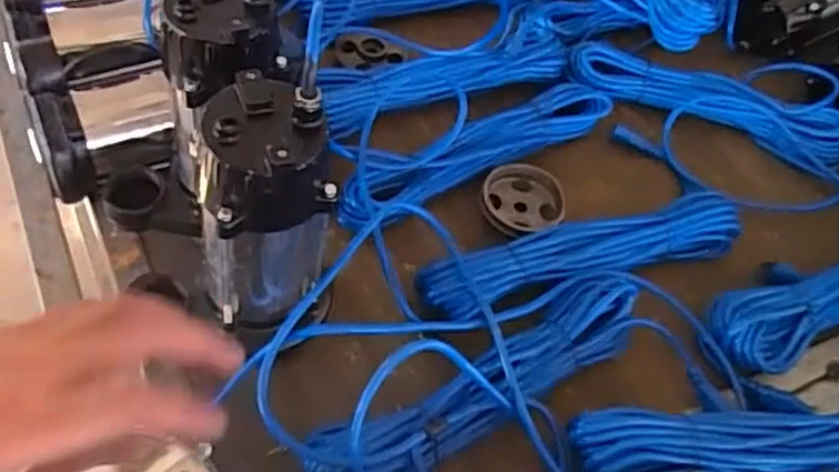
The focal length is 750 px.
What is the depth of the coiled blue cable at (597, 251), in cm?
74.3
